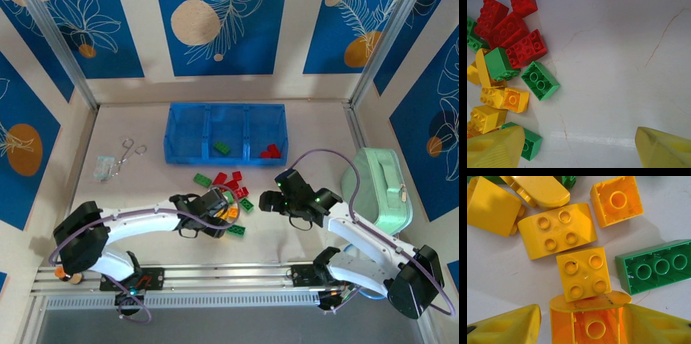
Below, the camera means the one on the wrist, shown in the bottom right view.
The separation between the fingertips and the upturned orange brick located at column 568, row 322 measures 1.1 centimetres.
